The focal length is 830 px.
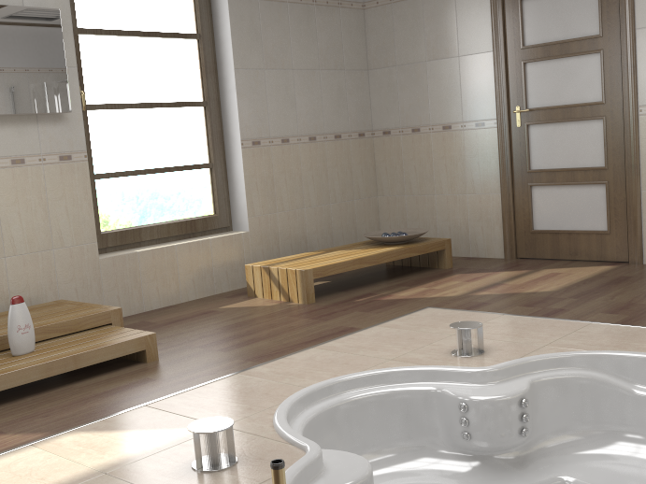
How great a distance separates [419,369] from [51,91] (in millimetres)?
2752

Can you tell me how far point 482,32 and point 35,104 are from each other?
3.32 m

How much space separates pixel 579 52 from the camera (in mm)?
5771

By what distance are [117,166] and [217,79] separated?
1.08 metres

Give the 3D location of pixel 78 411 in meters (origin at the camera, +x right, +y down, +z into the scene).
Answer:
(-1.00, 0.69, 3.37)

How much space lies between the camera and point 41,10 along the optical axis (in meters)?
4.74

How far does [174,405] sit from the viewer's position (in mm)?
3336

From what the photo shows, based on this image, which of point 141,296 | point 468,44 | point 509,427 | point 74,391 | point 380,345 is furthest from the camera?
point 468,44

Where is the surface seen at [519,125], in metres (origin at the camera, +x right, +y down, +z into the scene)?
(1.46, -0.86, 6.16)

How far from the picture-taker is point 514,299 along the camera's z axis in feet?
15.9

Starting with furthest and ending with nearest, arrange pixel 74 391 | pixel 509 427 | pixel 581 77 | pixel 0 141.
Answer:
pixel 581 77, pixel 0 141, pixel 74 391, pixel 509 427

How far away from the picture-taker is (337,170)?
22.2 ft

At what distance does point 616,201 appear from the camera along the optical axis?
5.75m

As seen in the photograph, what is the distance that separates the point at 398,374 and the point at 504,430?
19.6 inches

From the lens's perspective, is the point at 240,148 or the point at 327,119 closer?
the point at 240,148

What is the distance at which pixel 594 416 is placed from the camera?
11.6ft

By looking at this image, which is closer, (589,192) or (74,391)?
(74,391)

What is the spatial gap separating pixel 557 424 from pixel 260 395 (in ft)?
4.17

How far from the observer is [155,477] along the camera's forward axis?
8.55 feet

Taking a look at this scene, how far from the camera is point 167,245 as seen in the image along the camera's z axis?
5571mm

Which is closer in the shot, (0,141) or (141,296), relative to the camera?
(0,141)

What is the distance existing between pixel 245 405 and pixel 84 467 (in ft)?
2.36

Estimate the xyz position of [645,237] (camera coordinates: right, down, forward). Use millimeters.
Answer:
(2185, -29, 5630)
